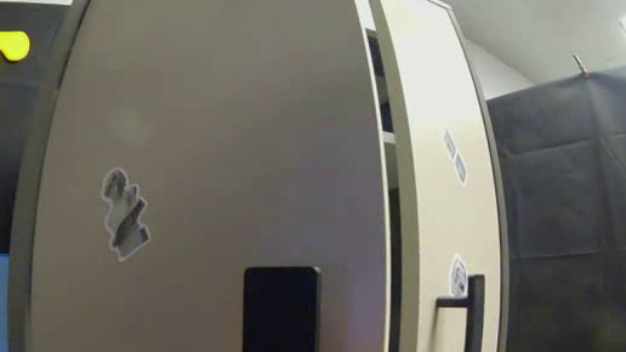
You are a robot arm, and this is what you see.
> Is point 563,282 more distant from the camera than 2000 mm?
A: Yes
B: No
B
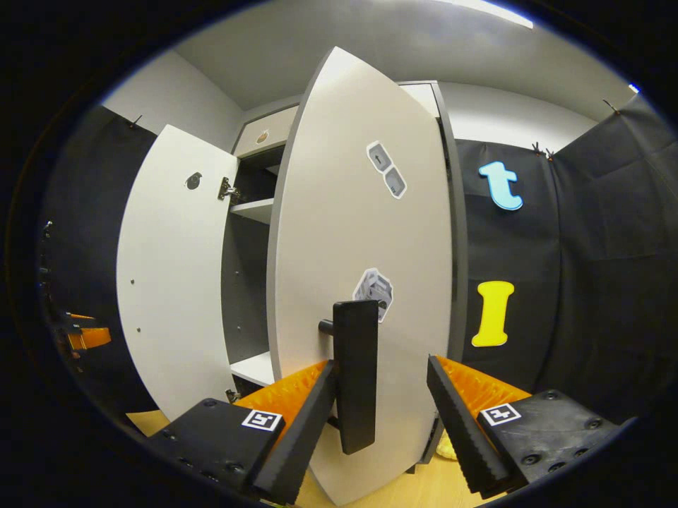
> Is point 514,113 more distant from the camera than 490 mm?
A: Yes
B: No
A
